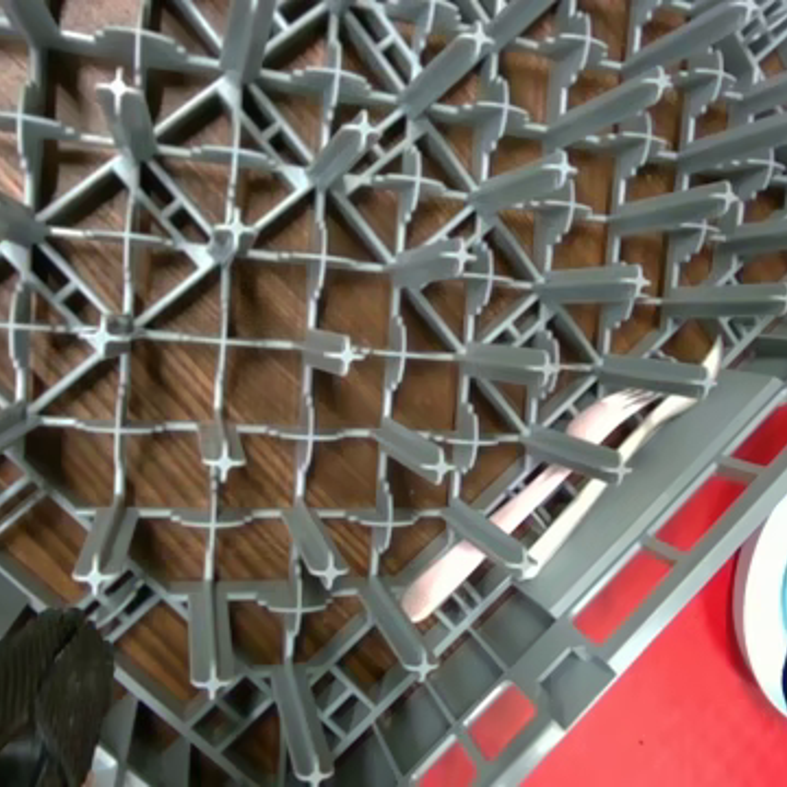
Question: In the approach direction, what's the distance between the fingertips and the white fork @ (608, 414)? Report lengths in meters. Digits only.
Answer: 0.232

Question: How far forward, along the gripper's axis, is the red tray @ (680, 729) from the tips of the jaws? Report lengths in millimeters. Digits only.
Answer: 217

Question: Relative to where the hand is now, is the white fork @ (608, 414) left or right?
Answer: right

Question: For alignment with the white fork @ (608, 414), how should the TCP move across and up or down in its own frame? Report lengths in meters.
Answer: right by 0.078, down by 0.085

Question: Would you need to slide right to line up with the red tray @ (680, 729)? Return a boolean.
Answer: True

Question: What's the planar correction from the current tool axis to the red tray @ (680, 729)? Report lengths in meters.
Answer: right by 0.138, down by 0.286

